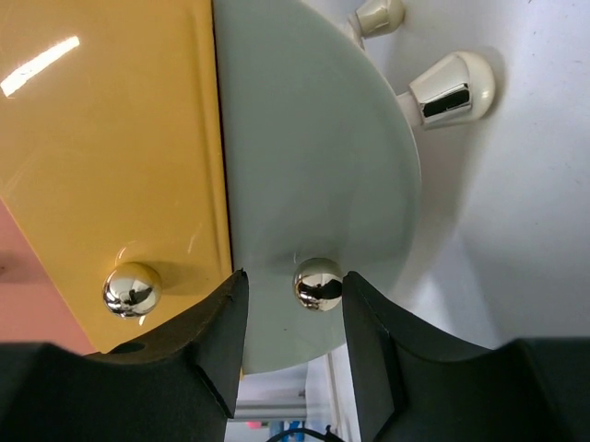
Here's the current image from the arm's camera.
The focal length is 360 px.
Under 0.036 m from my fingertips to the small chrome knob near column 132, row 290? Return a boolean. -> False
